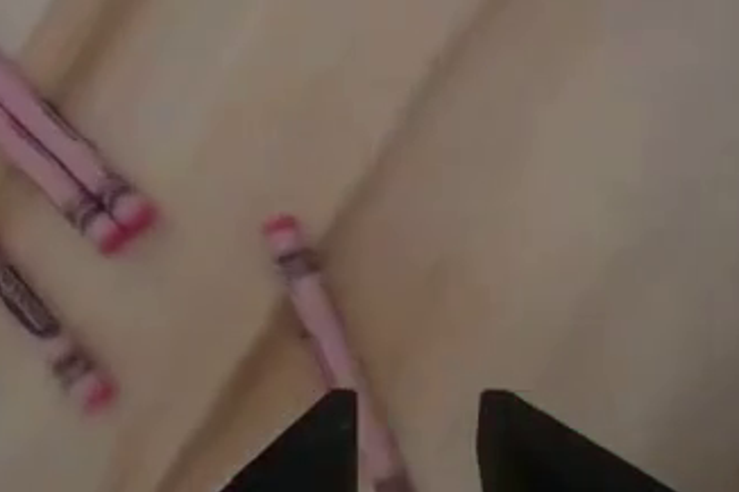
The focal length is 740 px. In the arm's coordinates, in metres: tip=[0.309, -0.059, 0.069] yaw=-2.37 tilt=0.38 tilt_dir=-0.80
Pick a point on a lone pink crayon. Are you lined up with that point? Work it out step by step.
Lone pink crayon: at (341, 366)
Spot straight below the gripper: (396, 381)
Gap right in the image ≈ -0.014 m
Gap up in the image ≈ 0.004 m
Image right, in the arm's axes = (cos(yaw), sin(yaw)) = (cos(-2.37), sin(-2.37)) = (-0.717, -0.697)
Image up, in the arm's axes = (-sin(yaw), cos(yaw)) = (0.697, -0.717)
Move = gap right * image right + gap up * image up = -0.014 * (-0.717, -0.697) + 0.004 * (0.697, -0.717) = (0.013, 0.007) m
New position = tip + move = (0.309, -0.059) + (0.013, 0.007) = (0.322, -0.052) m
Length of the move = sqrt(0.013^2 + 0.007^2) = 0.015 m
Lined up (within 0.02 m)? 0.015 < 0.02, so yes
